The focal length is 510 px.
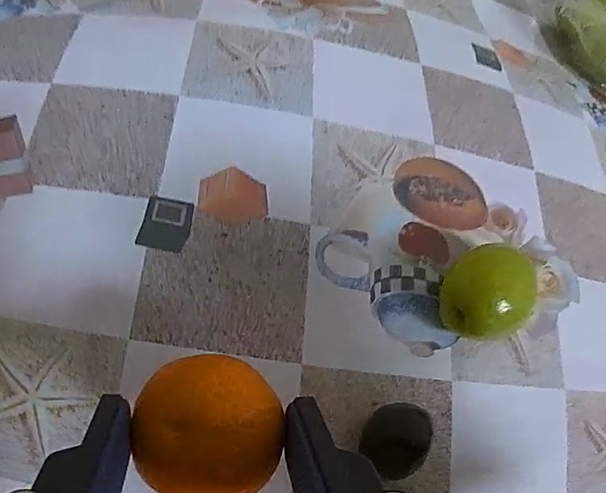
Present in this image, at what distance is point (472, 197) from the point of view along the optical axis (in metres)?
0.25

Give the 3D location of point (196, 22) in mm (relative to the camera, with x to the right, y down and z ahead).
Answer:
(-55, -127, 260)

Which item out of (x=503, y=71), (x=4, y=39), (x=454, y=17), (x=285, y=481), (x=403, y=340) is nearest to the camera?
(x=285, y=481)

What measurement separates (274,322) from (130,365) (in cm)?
5.7

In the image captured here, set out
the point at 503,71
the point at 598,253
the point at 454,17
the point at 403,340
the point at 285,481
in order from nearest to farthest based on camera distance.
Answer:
the point at 285,481
the point at 403,340
the point at 598,253
the point at 503,71
the point at 454,17

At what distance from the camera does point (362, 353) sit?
19.6cm

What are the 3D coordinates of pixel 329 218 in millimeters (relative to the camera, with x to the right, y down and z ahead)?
(12, -12, 220)

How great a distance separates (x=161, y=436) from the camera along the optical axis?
10.6 cm

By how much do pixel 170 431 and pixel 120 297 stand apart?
88 mm

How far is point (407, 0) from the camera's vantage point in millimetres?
321

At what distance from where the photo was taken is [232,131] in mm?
229

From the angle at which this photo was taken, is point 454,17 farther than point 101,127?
Yes

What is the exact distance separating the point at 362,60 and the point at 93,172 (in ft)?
0.53

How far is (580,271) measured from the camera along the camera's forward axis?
24.5cm

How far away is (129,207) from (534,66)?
29.5 centimetres

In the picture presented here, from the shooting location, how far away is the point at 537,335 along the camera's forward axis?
0.22 meters

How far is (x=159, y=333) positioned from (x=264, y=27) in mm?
184

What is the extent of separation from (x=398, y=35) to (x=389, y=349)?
198 mm

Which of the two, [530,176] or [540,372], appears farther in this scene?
[530,176]

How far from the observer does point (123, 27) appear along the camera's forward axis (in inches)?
9.78

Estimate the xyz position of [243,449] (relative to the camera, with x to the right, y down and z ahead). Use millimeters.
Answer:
(-12, 46, 108)

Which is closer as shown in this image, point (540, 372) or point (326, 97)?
point (540, 372)

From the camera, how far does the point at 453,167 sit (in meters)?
0.25
